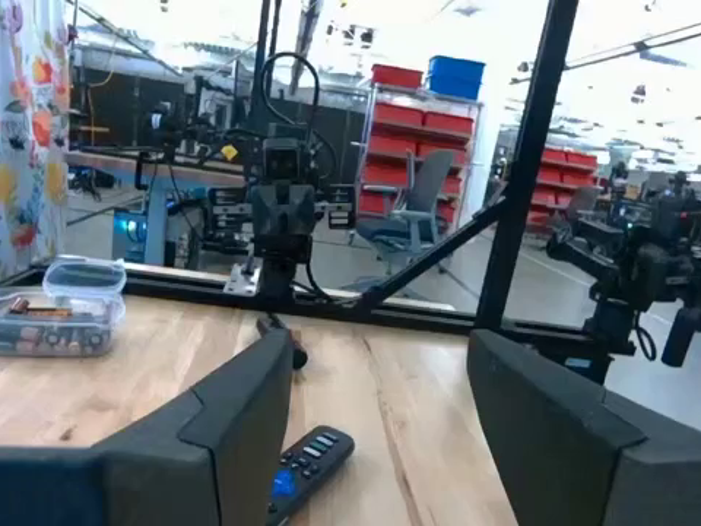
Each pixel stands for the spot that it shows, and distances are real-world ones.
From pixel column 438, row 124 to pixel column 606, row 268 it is 3.35 m.
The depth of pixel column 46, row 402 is 0.42 m.
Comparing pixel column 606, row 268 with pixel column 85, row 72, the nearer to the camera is pixel column 606, row 268.
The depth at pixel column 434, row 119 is 3.88 m.
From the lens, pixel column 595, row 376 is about 0.84 m away.
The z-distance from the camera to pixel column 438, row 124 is 3.90 m.
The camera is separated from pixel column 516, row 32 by 4.24 m.
